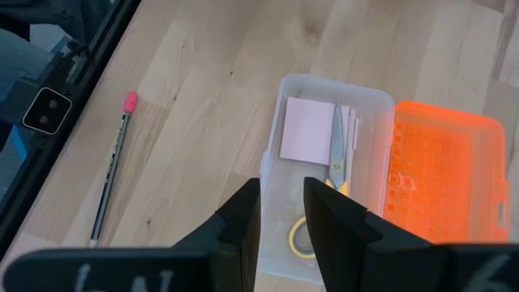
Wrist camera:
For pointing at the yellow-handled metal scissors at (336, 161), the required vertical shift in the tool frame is down.
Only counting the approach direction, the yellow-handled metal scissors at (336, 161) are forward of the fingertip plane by 0.196 metres.
